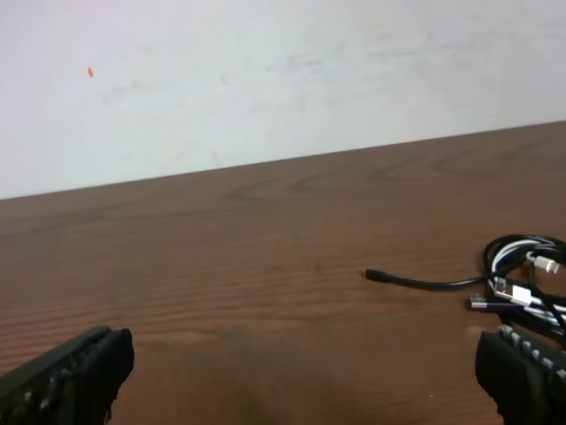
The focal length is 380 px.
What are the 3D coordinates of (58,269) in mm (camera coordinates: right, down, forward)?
(-247, 63, 436)

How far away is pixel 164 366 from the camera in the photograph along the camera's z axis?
303mm

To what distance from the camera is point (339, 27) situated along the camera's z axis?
1.744 feet

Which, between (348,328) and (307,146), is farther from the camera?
(307,146)

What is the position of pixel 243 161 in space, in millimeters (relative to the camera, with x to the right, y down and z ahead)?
(-62, -82, 618)

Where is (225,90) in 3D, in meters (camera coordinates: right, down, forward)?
(-0.082, -0.177, 0.563)

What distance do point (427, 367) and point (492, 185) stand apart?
0.30 m

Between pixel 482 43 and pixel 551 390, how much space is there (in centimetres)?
61.6

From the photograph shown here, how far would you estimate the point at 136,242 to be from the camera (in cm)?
46.4

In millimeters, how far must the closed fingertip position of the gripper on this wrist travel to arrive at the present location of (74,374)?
50

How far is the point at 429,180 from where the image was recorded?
1.649ft

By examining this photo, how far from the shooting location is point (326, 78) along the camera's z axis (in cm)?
56.3

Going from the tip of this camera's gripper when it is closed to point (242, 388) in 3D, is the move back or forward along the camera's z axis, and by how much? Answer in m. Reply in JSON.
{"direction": "forward", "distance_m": 0.181}

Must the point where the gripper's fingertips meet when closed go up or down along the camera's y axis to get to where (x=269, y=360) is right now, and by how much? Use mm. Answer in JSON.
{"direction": "down", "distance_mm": 79}

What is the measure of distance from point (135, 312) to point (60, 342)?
2.46 inches

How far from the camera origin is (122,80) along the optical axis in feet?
1.79

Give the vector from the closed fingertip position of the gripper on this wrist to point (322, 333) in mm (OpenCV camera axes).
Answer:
(27, 64, 213)

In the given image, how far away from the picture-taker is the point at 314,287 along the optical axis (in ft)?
1.17

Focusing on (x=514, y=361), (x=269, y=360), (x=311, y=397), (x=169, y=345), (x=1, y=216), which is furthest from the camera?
(x=1, y=216)

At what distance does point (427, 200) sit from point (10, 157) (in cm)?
60.0

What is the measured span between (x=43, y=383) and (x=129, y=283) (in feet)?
1.14

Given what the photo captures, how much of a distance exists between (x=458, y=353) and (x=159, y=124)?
1.627 feet

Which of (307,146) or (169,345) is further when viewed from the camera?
(307,146)

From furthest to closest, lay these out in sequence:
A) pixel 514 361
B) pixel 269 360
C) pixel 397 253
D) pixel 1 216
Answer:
pixel 1 216 → pixel 397 253 → pixel 269 360 → pixel 514 361

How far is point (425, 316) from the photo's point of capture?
308 mm

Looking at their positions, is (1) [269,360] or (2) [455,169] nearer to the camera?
(1) [269,360]

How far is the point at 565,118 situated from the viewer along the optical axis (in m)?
0.62
